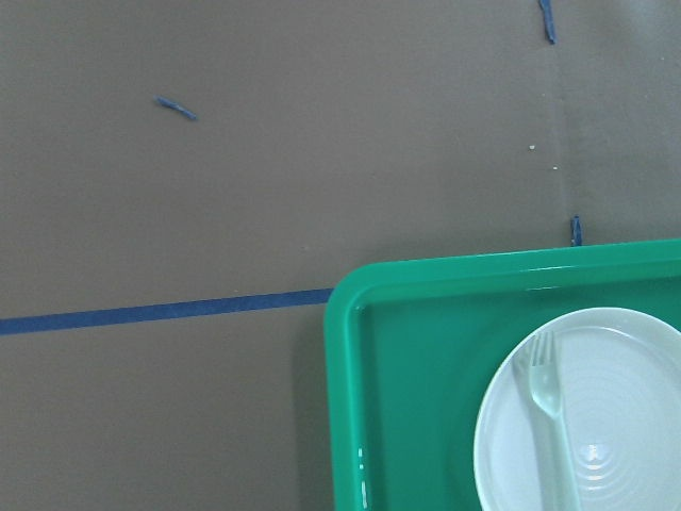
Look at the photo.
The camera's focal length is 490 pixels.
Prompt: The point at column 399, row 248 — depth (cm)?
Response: 33.0 cm

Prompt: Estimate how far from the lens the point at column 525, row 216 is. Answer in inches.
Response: 13.5 in

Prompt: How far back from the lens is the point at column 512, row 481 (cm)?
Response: 30.0 cm

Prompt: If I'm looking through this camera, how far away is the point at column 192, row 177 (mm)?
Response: 319 mm

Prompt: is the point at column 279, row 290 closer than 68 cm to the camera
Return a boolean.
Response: true

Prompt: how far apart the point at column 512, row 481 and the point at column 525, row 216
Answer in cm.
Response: 17.2 cm

